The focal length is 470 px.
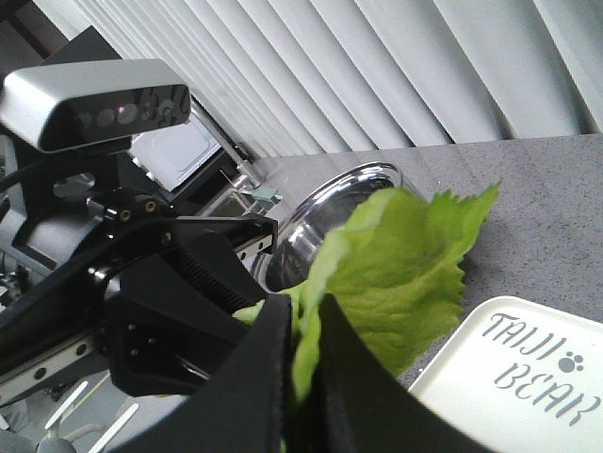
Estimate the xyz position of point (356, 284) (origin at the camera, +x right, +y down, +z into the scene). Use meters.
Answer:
(0.015, 0.019, 0.124)

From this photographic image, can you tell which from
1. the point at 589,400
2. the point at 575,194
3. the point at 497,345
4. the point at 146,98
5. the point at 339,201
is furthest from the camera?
the point at 339,201

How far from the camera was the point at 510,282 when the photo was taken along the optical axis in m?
0.506

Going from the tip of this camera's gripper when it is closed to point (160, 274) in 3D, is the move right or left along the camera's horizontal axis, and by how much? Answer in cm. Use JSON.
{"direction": "left", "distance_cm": 5.2}

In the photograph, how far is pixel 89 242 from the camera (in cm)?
18.2

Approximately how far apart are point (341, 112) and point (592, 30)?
58.2cm

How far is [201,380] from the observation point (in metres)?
0.176

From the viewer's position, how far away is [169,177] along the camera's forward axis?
1.843 metres

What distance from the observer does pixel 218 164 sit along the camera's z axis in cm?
175.5

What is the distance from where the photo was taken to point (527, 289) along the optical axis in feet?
1.587

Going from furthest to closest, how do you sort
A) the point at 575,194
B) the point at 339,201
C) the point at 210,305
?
the point at 339,201 > the point at 575,194 > the point at 210,305

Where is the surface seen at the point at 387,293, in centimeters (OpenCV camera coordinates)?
(2.6, 2.4, 13.9)

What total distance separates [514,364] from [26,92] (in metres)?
0.424

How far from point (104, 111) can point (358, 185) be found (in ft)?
1.645

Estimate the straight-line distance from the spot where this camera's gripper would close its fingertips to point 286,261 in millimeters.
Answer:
535

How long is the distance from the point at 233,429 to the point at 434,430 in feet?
0.089

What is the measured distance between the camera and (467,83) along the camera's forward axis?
725mm

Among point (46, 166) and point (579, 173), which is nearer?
point (46, 166)

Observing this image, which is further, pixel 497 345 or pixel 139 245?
pixel 497 345

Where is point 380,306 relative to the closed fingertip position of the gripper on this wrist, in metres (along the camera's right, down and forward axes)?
(0.023, -0.003, 0.018)

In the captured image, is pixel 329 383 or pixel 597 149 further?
pixel 597 149

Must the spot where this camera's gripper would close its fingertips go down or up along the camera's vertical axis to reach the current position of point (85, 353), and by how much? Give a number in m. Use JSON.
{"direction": "down", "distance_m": 0.022}

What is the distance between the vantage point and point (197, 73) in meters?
1.548

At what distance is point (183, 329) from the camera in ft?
0.533

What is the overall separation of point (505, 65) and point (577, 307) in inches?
13.60

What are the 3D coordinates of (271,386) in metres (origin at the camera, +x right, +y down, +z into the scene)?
(-0.005, 0.028, 0.075)

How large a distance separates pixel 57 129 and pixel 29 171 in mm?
39
